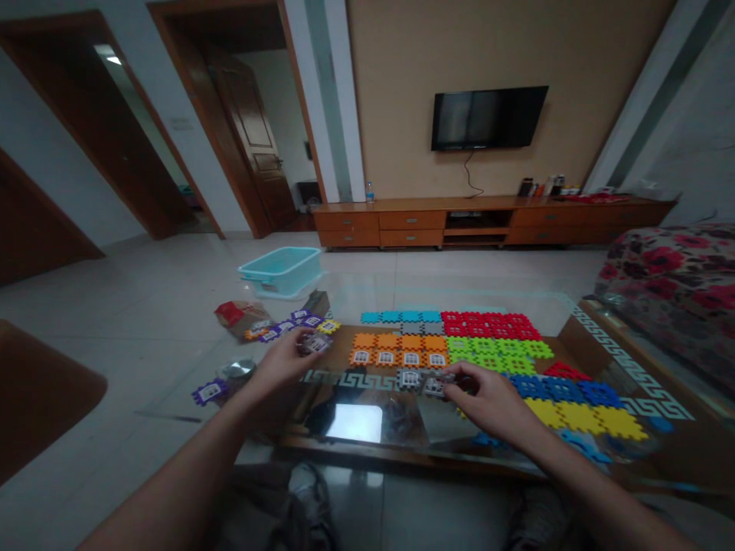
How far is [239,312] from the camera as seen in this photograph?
1.22m

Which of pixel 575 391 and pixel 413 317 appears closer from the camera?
pixel 575 391

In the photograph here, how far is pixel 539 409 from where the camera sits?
38.0 centimetres

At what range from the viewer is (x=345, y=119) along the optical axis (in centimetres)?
170.1

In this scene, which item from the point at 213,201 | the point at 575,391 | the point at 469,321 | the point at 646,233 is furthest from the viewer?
the point at 213,201

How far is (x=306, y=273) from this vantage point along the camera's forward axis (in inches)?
31.81

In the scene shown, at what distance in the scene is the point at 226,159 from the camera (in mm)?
2117

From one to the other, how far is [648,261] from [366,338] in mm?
1158

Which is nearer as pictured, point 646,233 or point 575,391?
point 575,391

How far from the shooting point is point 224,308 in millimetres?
1317

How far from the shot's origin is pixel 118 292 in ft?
6.60

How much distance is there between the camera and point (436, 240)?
6.328 ft

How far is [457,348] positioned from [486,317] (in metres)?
0.17

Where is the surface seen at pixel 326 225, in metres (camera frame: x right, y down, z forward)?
(-0.340, -0.546, 1.982)

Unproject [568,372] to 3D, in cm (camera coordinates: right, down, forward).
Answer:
(38.8, 24.6, 43.8)

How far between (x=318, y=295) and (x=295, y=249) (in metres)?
0.25

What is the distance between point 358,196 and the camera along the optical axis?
214.1 centimetres

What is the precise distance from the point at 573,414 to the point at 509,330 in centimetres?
22.7

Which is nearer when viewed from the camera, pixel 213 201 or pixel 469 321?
pixel 469 321

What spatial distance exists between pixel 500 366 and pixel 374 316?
0.33 m

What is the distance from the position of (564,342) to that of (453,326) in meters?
0.63

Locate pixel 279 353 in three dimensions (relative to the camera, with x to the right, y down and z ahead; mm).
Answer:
(-136, 161, 380)

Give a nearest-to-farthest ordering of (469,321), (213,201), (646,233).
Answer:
1. (469,321)
2. (646,233)
3. (213,201)
